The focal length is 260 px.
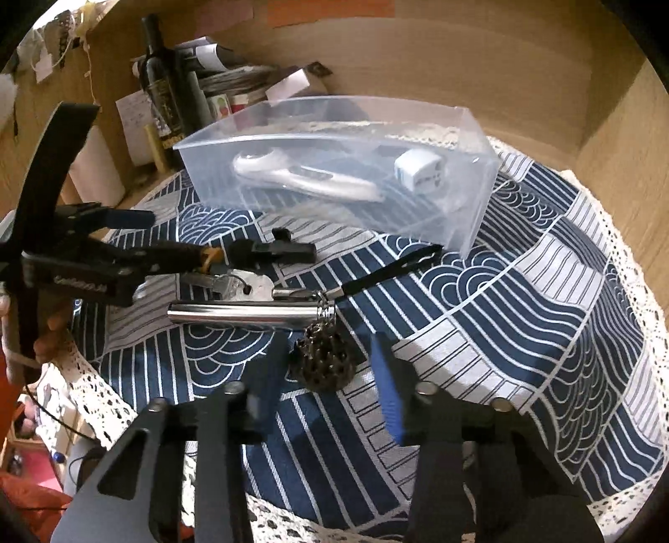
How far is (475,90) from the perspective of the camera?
0.841 ft

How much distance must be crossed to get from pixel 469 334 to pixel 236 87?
404mm

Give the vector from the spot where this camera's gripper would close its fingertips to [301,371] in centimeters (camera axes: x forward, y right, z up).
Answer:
(-1.5, -1.3, -0.8)

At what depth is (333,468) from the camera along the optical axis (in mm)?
87

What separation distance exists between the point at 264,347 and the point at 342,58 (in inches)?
16.34

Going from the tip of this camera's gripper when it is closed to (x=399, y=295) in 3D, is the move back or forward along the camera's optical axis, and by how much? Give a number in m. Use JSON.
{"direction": "forward", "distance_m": 0.019}

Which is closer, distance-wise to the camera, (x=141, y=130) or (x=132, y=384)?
(x=132, y=384)

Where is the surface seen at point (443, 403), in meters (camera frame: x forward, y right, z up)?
(0.068, 0.036, -0.040)

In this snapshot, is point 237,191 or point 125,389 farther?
point 237,191

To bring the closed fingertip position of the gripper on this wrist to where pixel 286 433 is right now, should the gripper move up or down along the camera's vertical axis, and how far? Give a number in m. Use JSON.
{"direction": "down", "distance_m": 0.034}

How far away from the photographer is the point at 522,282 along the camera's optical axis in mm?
142

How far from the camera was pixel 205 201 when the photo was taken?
23.0 centimetres

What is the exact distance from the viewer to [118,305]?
108mm

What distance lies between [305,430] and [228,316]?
0.074m

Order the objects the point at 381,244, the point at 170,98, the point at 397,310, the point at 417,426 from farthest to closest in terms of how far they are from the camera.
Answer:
the point at 170,98
the point at 381,244
the point at 397,310
the point at 417,426

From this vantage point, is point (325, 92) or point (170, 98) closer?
point (170, 98)

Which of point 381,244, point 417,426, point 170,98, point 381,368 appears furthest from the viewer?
point 170,98

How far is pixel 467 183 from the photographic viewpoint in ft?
0.414

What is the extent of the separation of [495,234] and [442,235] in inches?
2.37

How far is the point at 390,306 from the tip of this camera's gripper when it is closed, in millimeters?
42

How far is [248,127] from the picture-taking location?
273 millimetres

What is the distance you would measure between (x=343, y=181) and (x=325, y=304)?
0.273 feet

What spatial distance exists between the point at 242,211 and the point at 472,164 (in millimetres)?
189

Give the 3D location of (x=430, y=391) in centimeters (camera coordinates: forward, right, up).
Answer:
(7.4, 3.4, -3.8)

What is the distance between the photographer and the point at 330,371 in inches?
4.39

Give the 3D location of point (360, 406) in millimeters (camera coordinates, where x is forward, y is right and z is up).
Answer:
(107, 15, -59)

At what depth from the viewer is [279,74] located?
0.292 m
